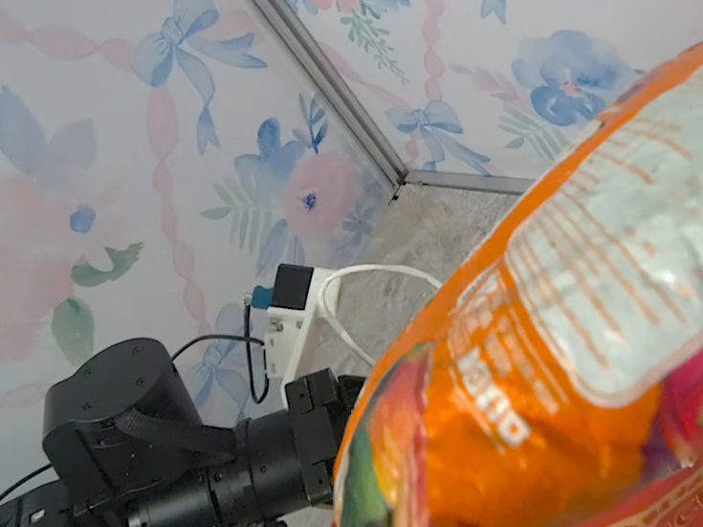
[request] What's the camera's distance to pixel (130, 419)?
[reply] 34.8 cm.
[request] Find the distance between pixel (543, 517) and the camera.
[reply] Close to 7.5 cm.
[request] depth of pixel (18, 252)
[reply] 74.9 cm or so.
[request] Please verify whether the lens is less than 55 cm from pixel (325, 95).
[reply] No.
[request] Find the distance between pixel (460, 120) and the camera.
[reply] Maybe 88.0 cm.
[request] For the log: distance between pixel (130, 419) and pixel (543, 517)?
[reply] Roughly 30.6 cm in a straight line.
